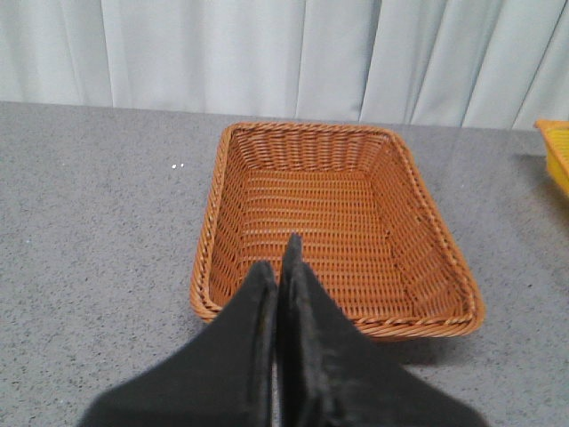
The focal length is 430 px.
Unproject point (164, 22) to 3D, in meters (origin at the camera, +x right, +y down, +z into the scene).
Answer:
(-0.188, -0.265, 0.680)

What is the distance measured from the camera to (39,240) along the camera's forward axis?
1.590 feet

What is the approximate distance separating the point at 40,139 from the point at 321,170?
1.395ft

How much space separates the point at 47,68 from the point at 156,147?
9.47 inches

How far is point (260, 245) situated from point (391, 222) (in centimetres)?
15.8

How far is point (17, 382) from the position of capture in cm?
35.1

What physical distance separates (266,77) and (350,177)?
247 millimetres

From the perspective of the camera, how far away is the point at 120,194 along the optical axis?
0.564 meters

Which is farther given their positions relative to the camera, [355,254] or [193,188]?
[193,188]

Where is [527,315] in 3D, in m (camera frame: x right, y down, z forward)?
(0.244, 0.122, 0.443)

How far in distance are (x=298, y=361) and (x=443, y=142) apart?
725 mm

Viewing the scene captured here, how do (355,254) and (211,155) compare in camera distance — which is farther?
(211,155)

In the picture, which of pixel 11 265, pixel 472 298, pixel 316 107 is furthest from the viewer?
pixel 316 107

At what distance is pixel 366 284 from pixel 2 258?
0.380 m

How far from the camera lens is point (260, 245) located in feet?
1.582

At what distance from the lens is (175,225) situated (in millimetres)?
520

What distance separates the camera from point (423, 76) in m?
0.743

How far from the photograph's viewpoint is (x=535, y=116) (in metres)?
0.795

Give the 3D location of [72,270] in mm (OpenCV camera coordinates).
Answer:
(-219, 79, 452)

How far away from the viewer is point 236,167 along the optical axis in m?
0.564

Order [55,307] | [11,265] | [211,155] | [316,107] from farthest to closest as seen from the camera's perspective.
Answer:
[316,107]
[211,155]
[11,265]
[55,307]

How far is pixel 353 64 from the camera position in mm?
726
